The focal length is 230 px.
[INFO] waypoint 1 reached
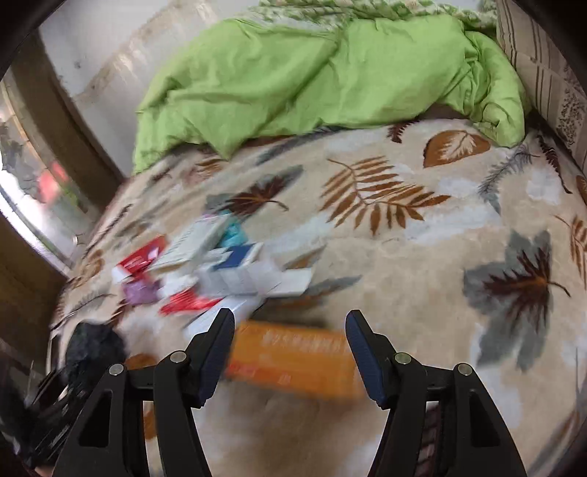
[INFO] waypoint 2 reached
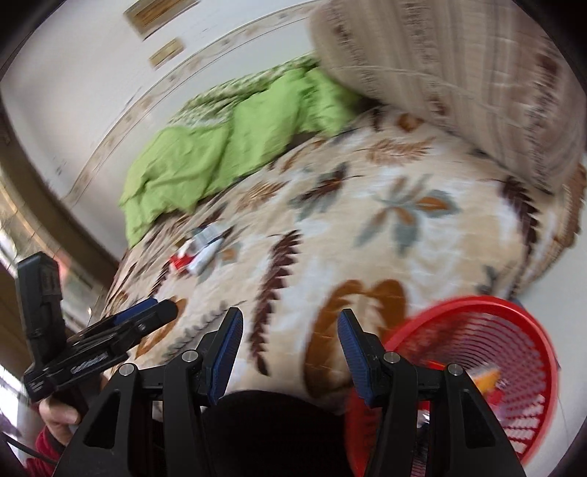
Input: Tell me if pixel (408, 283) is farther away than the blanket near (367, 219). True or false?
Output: False
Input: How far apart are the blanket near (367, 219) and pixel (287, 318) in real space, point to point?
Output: 175 mm
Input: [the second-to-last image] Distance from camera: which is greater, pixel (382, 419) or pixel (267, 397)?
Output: Pixel (267, 397)
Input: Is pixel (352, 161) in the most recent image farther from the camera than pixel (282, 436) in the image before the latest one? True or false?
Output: True
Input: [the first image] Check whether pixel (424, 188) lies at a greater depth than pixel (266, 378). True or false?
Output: True
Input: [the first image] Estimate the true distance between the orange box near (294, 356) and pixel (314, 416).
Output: 51 mm
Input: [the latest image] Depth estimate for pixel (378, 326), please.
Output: 213 mm
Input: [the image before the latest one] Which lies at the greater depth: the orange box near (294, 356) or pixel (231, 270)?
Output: Pixel (231, 270)
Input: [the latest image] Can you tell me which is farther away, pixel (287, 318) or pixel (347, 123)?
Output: Pixel (347, 123)
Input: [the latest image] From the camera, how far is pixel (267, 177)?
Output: 613 mm
